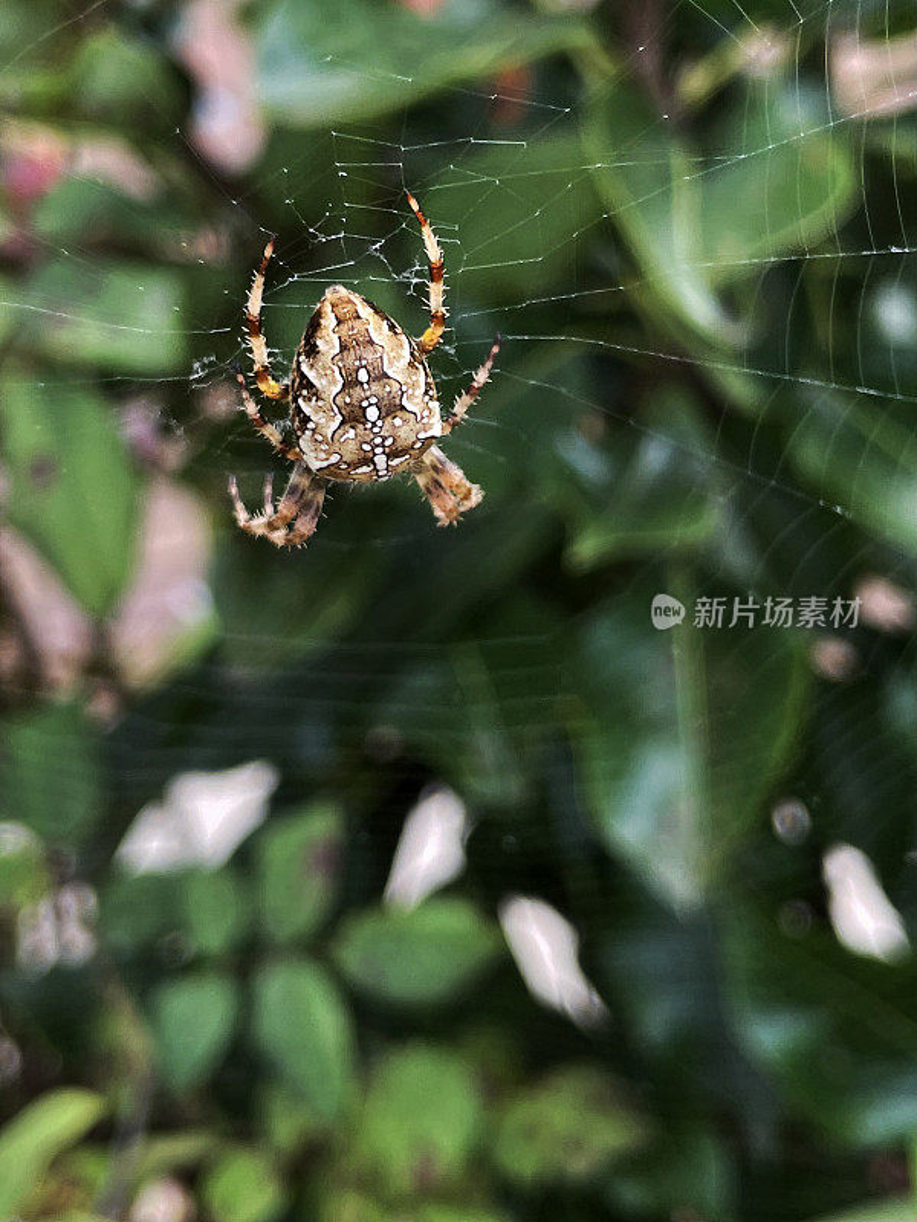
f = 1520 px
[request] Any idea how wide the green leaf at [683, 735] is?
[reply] Approx. 37 millimeters
